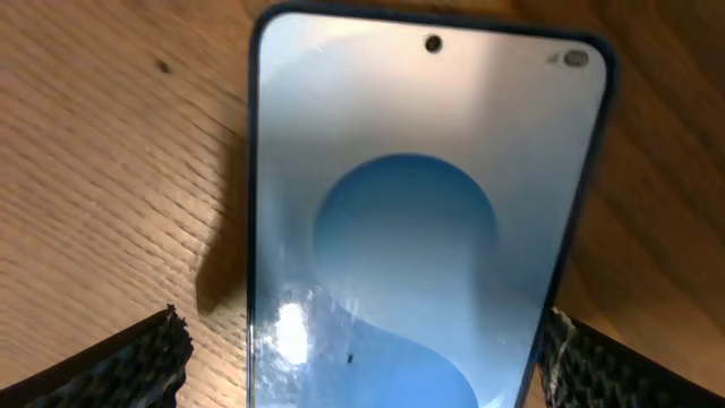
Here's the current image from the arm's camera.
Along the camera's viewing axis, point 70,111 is 9.1 cm out.
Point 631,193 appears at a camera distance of 9.0 cm.
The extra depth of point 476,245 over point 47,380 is 3.0 cm.
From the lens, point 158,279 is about 10.3 cm away.
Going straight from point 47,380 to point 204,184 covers 4.9 cm.
